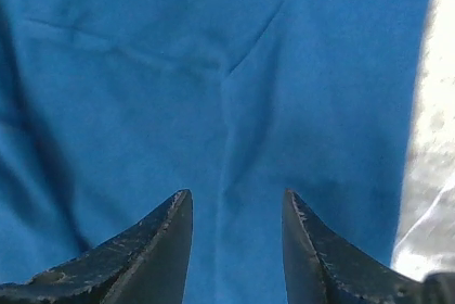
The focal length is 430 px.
The cloth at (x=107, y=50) sits on which side of the fingers, left or right? Answer: left
What is the remaining forward travel for the fingers to reach the cloth? (in inches) Answer: 3 inches
